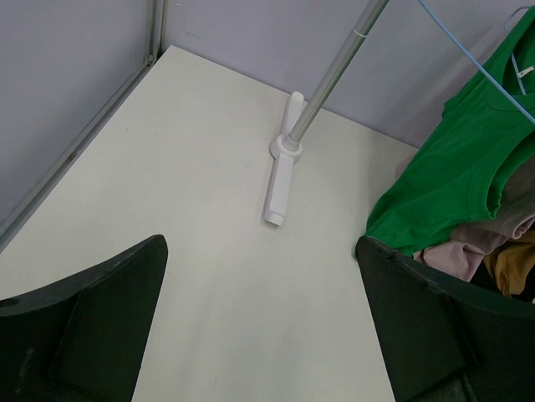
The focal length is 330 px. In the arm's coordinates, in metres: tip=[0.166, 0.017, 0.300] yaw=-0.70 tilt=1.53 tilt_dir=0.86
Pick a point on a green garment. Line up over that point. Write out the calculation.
Green garment: at (452, 183)
Where the gripper would land: (183, 371)
Offset right in the image ~ 0.329 m
Offset up in the image ~ 0.242 m
Image right, in the arm's axes = (cos(yaw), sin(yaw)) = (cos(-0.70), sin(-0.70)) = (0.765, -0.644)
Image up, in the arm's axes = (-sin(yaw), cos(yaw)) = (0.644, 0.765)
Move = offset right * image right + offset up * image up = 0.329 * (0.765, -0.644) + 0.242 * (0.644, 0.765) = (0.408, -0.027) m
Goal = tip + move = (0.166, 0.017) + (0.408, -0.027) = (0.574, -0.010) m
Length of the move = sqrt(0.408**2 + (-0.027)**2) = 0.409 m
Lined up to begin with (within 0.02 m)? 0.409 >= 0.02, so no
